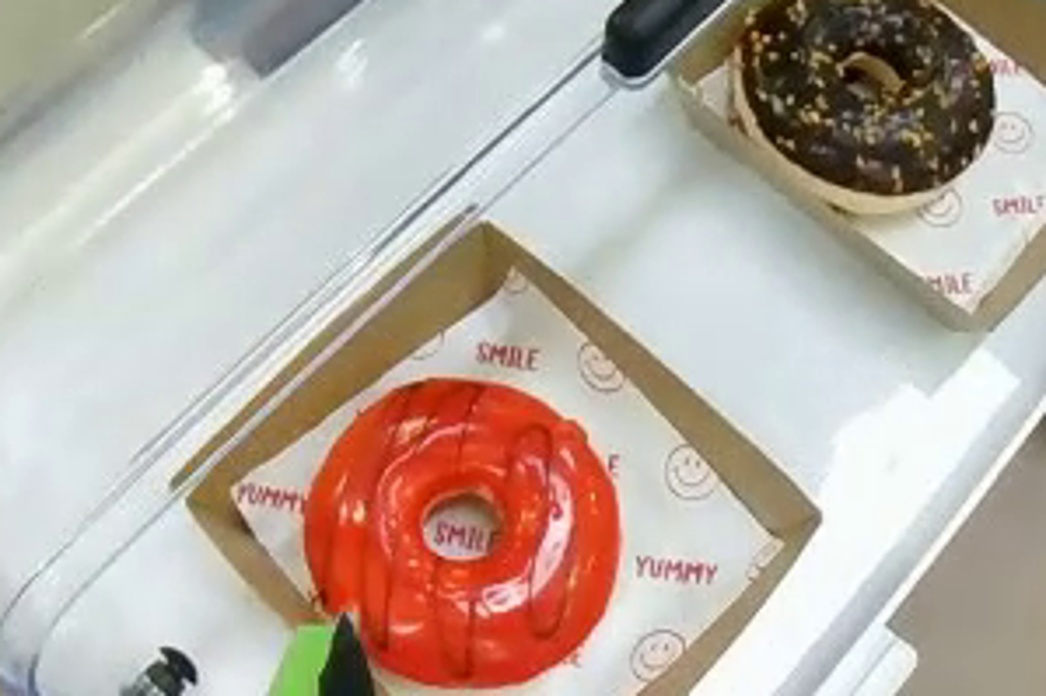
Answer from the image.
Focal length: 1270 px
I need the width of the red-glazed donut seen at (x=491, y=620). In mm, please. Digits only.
91
